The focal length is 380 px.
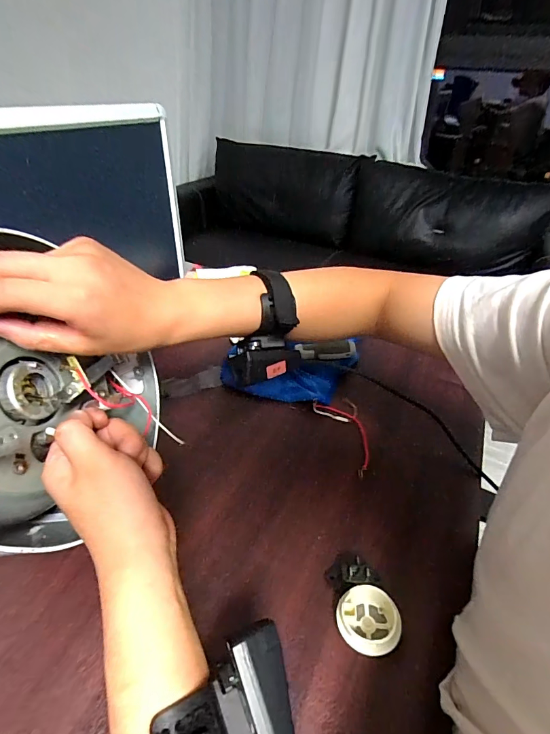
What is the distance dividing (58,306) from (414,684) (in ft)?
1.158

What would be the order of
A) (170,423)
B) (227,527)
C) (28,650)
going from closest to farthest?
(28,650)
(227,527)
(170,423)

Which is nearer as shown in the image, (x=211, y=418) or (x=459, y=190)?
(x=211, y=418)

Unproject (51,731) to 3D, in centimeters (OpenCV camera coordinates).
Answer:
(-14.6, 23.9, 24.8)

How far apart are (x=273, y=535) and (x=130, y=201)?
0.593m

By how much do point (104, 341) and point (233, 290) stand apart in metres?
0.114

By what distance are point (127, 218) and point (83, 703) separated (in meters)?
0.669

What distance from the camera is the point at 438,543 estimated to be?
1.182 feet

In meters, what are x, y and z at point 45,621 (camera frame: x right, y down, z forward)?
(-0.181, 0.201, 0.299)

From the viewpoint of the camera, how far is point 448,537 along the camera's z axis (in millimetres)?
362

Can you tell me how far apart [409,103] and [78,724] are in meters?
2.791

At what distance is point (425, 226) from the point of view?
1751 millimetres

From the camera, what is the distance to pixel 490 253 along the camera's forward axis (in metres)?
1.736

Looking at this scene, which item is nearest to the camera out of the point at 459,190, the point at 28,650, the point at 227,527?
the point at 28,650

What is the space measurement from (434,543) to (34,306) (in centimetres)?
38.2

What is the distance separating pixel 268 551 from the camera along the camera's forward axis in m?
0.355

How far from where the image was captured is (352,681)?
27.8 cm

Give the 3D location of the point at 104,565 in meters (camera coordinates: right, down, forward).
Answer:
(-0.096, 0.111, 0.211)

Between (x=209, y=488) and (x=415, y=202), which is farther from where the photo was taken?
(x=415, y=202)

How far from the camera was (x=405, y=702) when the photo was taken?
0.267m

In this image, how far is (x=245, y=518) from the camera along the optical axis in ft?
1.252

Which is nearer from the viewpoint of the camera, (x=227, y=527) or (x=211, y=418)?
(x=227, y=527)

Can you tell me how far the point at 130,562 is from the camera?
0.210 meters
